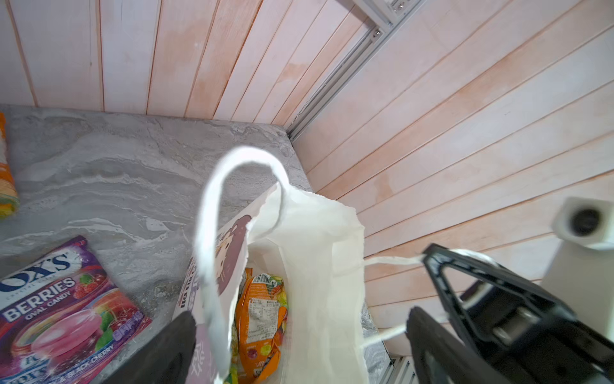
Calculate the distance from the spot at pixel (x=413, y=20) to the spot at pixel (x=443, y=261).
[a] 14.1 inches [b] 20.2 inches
[b] 20.2 inches

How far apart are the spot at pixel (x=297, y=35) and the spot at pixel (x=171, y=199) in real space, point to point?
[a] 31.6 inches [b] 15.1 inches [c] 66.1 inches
[b] 15.1 inches

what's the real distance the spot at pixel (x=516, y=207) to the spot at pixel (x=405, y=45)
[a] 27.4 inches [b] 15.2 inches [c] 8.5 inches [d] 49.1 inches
[b] 15.2 inches

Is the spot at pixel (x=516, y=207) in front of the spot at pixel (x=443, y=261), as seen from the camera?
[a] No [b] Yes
[a] No

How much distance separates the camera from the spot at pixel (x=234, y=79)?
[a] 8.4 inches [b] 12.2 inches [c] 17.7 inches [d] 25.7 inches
[c] 17.7 inches

